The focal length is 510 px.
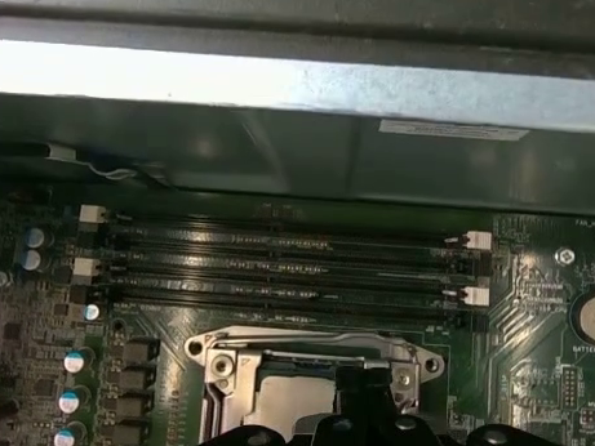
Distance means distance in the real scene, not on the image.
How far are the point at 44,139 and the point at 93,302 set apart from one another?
0.070m

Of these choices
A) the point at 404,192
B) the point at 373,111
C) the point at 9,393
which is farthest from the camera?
the point at 9,393

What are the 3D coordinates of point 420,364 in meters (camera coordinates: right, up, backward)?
(0.048, -0.055, -0.201)

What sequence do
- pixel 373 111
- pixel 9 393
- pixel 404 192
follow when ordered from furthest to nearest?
pixel 9 393 → pixel 404 192 → pixel 373 111

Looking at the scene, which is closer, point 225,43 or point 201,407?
point 225,43

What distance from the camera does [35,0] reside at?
6.4cm

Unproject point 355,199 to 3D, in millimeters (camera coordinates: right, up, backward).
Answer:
(23, 10, -204)

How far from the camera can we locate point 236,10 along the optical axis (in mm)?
62

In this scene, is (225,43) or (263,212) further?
(263,212)

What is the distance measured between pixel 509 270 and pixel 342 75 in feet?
0.547

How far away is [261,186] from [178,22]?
0.132 meters

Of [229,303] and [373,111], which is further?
[229,303]

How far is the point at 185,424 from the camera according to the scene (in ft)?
0.677

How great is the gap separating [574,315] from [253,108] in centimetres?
18.3

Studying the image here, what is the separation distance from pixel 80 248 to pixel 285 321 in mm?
83

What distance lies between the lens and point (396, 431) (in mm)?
112

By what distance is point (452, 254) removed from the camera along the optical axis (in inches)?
7.88

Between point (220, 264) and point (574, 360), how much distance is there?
147 millimetres

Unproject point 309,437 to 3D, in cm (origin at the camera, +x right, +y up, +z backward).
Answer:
(0.3, -4.8, -11.6)

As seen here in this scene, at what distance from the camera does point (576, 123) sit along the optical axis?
0.060 metres

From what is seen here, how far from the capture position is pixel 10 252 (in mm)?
217

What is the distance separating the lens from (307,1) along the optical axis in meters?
0.061

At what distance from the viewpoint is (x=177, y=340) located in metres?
0.209
